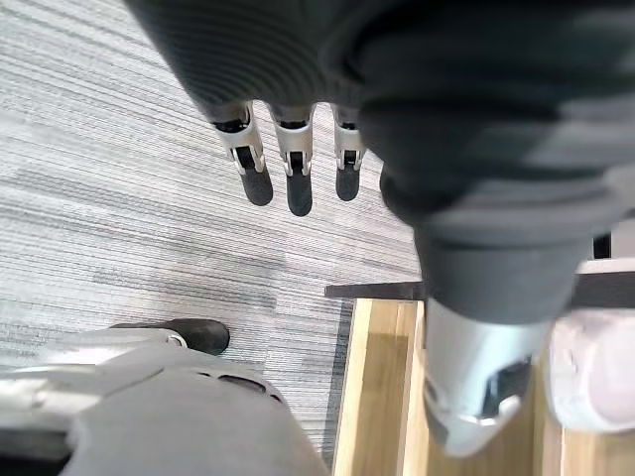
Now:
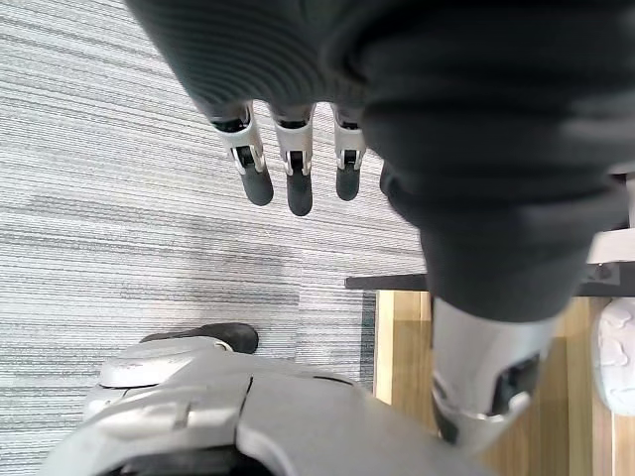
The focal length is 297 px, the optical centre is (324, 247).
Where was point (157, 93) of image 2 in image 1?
[160, 86]
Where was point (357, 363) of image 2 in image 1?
[329, 374]
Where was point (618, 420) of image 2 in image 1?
[569, 438]
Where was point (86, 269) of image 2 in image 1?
[62, 248]
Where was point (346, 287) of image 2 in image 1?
[326, 295]
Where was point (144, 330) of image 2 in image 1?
[112, 317]
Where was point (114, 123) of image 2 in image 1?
[113, 109]
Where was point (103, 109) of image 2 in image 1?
[104, 95]
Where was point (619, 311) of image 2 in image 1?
[571, 322]
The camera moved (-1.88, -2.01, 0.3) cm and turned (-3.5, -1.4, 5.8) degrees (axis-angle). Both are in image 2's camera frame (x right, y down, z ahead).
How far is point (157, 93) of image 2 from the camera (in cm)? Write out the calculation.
Match in image 1: (160, 86)
Lens distortion: small
With the camera's turn undone = (160, 86) rotated by (3.5, 1.4, -5.8) degrees = (147, 82)
Shift in y = 82 - 93 = -11 px
Pixels from centre = 82 - 247 = -165 px
Depth = (focal length * move down - pixels from centre * move ahead) / shift = (297 * (-2.01) - (-165) * 0.3) / (-11) = (-596.97 - (-49.5)) / (-11) = -547.47 / (-11) = 49.8 cm
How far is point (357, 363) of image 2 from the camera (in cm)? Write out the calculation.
Match in image 1: (329, 374)
Lens distortion: small
With the camera's turn undone = (329, 374) rotated by (3.5, 1.4, -5.8) degrees = (348, 352)
Shift in y = 352 - 363 = -11 px
Pixels from centre = 352 - 247 = 105 px
Depth = (focal length * move down - pixels from centre * move ahead) / shift = (297 * (-2.01) - 105 * 0.3) / (-11) = (-596.97 - 31.5) / (-11) = -628.47 / (-11) = 57.1 cm
